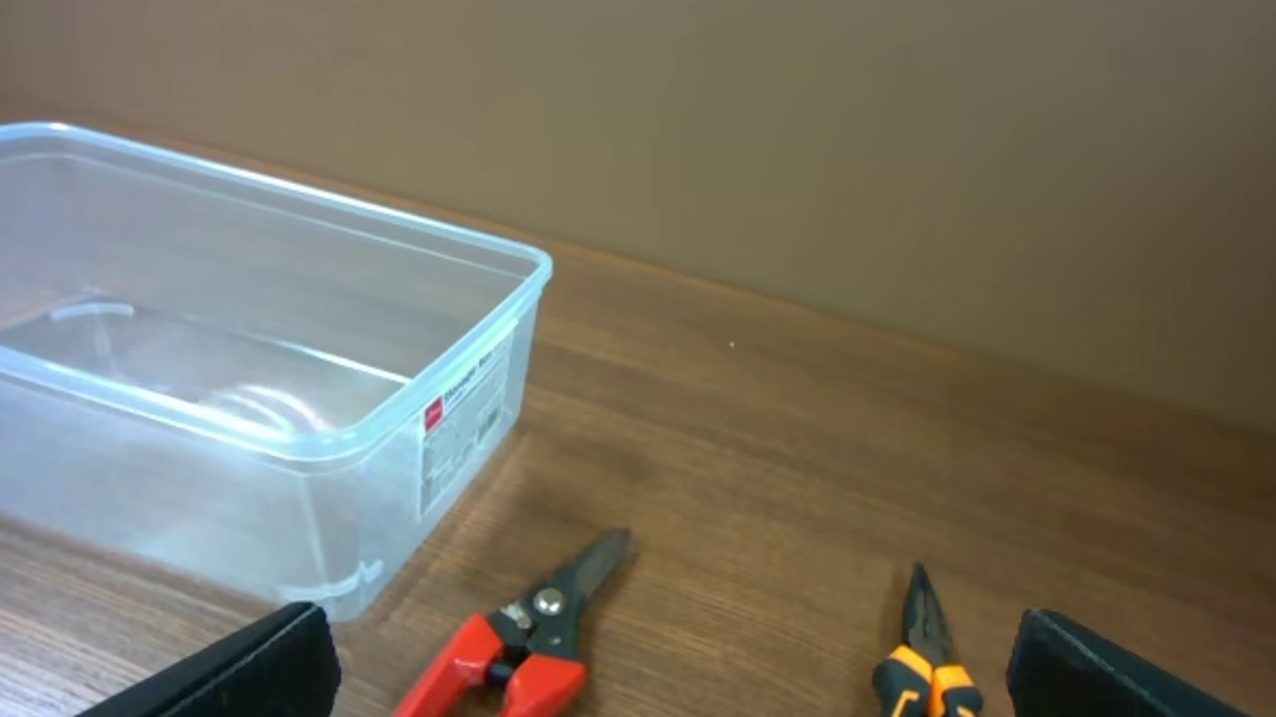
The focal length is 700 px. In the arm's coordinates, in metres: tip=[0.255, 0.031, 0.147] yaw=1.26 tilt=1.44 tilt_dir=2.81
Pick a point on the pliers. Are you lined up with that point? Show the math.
Pliers: pixel (512, 648)
Going straight down, the gripper lands: below the picture
Offset right in the picture ≈ -0.035 m
Offset up in the picture ≈ 0.106 m
Picture right, in the arm's axes = (cos(yaw), sin(yaw)) = (cos(1.26), sin(1.26)) = (0.306, 0.952)
Picture up, in the arm's axes = (-sin(yaw), cos(yaw)) = (-0.952, 0.306)
Move = offset right × picture right + offset up × picture up = -0.035 × (0.306, 0.952) + 0.106 × (-0.952, 0.306) = (-0.112, -0.001) m
Target = tip + move = (0.255, 0.031) + (-0.112, -0.001) = (0.143, 0.030) m
Distance to move = √((-0.112)² + (-0.001)²) = 0.112 m
Lined up (within 0.02 m)? 0.112 ≥ 0.02, so no
